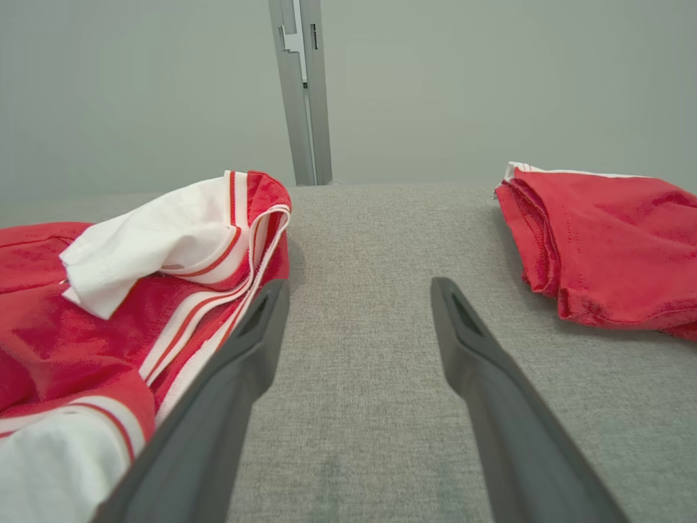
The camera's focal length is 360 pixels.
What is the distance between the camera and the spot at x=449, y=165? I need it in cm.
67.9
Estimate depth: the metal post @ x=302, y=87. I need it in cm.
60.8
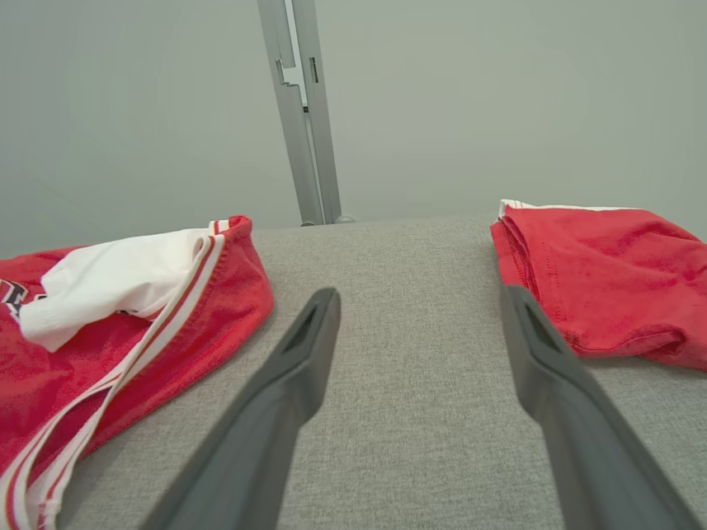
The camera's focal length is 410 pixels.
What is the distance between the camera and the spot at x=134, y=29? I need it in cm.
61.4
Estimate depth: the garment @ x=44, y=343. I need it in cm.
23.7
